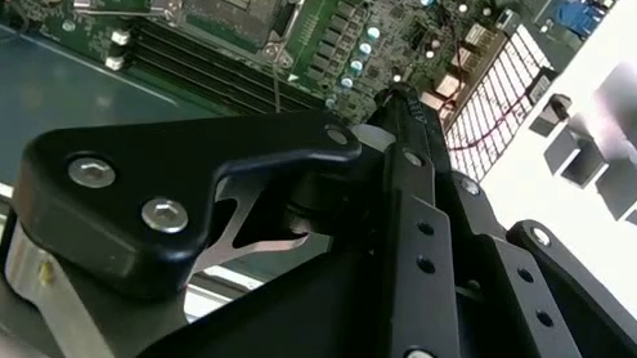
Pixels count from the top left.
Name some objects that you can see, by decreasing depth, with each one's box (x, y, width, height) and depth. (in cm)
- white metal grid: [447, 26, 102, 154], 26.6 cm
- blue connector: [553, 1, 49, 36], 21.2 cm

